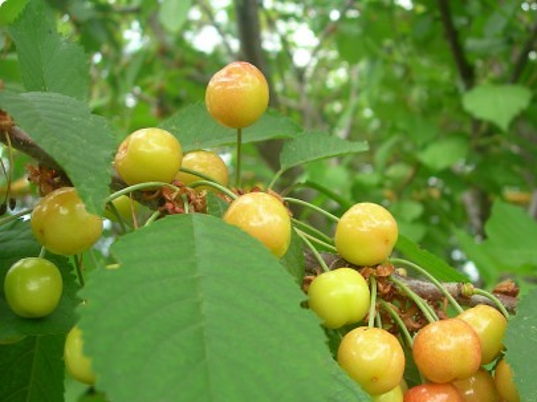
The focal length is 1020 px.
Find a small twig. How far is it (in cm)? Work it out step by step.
Position in the image: (420, 284)
Edges: (304, 258), (516, 308)
Apparent span = √((516 - 304)² + (308 - 258)²) = 218 px
Real span ≈ 6.3 cm
Distance = focal length × real span / apparent span = 1020 × 6.3 / 218 = 29.5 cm
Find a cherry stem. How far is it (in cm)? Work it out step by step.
Position in the image: (432, 281)
Edges: (390, 259), (463, 309)
Apparent span = √((463 - 390)² + (309 - 259)²) = 88 px
Real span ≈ 2.5 cm
Distance = focal length × real span / apparent span = 1020 × 2.5 / 88 = 29.0 cm
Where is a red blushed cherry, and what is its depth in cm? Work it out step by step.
Position in the image: (447, 350)
Edges: (413, 350), (480, 349)
Apparent span = √((480 - 413)² + (350 - 349)²) = 67 px
Real span ≈ 1.8 cm
Distance = focal length × real span / apparent span = 1020 × 1.8 / 67 = 27.4 cm
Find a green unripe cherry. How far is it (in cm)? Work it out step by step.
Position in the image: (340, 297)
Edges: (309, 297), (370, 297)
Apparent span = 370 - 309 = 61 px
Real span ≈ 1.6 cm
Distance = focal length × real span / apparent span = 1020 × 1.6 / 61 = 26.8 cm
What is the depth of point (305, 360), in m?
0.214
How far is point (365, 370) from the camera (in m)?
0.257
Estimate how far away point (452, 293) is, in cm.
29.5
